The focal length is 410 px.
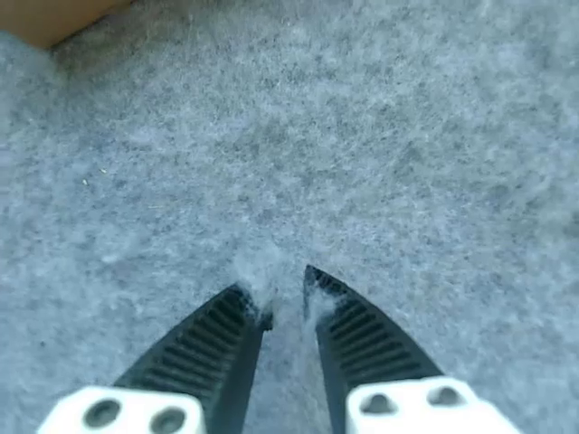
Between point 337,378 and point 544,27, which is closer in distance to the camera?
point 337,378

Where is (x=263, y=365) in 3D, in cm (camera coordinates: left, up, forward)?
(0.8, -4.9, 13.5)

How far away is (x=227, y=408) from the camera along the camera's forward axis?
3.47 inches

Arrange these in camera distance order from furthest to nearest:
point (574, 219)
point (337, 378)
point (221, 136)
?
1. point (221, 136)
2. point (574, 219)
3. point (337, 378)

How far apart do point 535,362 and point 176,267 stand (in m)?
0.12

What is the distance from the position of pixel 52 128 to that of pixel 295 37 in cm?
9.8

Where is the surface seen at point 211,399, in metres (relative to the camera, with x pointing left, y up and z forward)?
(0.016, -0.037, 0.083)

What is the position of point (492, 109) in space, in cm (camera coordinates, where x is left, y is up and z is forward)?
(-6.2, 3.2, 12.5)

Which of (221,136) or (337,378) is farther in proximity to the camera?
(221,136)

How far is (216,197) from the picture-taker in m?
0.14

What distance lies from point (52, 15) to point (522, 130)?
0.16m

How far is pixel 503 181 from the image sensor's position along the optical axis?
4.85 inches

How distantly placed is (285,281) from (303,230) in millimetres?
18

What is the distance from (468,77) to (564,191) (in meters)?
0.04

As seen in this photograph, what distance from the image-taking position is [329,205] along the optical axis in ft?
0.44

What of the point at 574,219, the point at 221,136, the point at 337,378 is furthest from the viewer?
the point at 221,136

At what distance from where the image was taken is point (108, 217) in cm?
14.9

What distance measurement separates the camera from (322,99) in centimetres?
13.6

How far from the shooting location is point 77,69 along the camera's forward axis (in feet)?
0.51

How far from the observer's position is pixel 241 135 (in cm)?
14.1

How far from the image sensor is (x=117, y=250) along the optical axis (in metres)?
0.15

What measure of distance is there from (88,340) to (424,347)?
0.381 feet

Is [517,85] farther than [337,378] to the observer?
Yes
